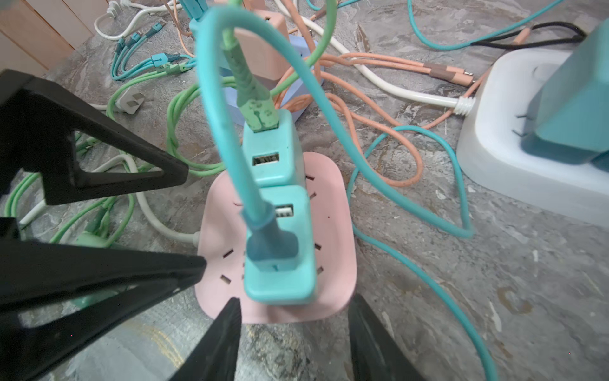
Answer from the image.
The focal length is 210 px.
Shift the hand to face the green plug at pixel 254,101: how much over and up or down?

Move the gripper 0.013 meters left and 0.077 meters up.

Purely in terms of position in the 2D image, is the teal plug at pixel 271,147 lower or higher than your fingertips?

The teal plug at pixel 271,147 is higher in the 2D image.

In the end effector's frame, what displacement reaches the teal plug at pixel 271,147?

0.007 meters left, 0.058 meters up and 0.033 meters forward in the gripper frame.

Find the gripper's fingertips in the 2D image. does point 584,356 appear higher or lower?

In the 2D image, point 584,356 appears lower than the gripper's fingertips.

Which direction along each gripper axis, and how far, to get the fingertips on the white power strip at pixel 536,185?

The hand-frame displacement from the fingertips to the white power strip at pixel 536,185 is 0.138 meters right, 0.034 meters up and 0.042 meters forward.

